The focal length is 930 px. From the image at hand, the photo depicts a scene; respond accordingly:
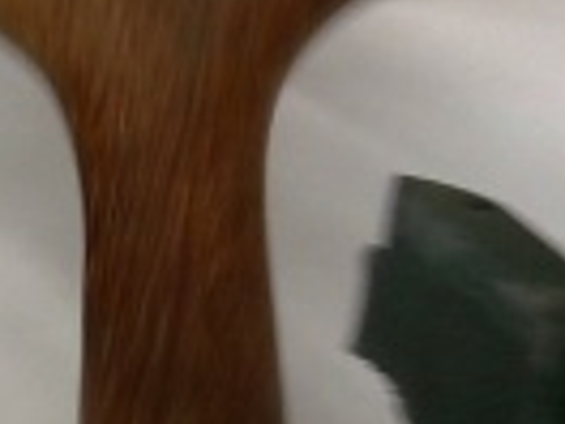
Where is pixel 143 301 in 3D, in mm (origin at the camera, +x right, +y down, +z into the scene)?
(-12, 8, 78)

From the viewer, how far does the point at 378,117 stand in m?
0.266

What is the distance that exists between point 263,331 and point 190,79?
0.90 inches

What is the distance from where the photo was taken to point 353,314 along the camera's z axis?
8.73 inches

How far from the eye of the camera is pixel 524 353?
79mm

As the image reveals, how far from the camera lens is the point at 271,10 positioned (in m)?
0.087

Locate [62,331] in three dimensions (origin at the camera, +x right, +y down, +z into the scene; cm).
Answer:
(-5.0, 2.8, 20.8)

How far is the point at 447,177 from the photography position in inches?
10.00

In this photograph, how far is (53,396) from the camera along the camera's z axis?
198 mm

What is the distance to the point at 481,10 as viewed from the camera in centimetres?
30.0

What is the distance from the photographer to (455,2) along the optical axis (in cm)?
30.1

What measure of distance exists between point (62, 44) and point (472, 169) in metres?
0.188

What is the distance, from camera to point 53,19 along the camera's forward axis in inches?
3.22

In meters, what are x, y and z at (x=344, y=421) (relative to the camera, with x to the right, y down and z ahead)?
(0.012, 0.045, 0.206)
